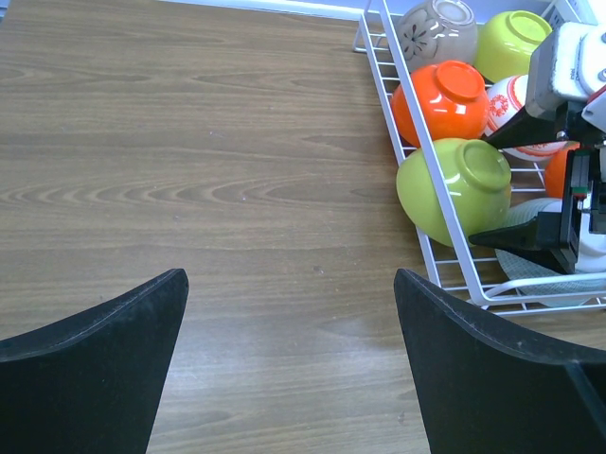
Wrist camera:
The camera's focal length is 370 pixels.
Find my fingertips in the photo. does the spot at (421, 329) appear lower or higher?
Lower.
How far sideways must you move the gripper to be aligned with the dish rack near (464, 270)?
Right by 13cm.
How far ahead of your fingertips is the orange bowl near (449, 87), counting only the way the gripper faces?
Approx. 27cm.
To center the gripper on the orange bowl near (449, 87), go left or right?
Right.
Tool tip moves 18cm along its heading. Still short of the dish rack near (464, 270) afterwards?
No.
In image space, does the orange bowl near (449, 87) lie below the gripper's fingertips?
No.
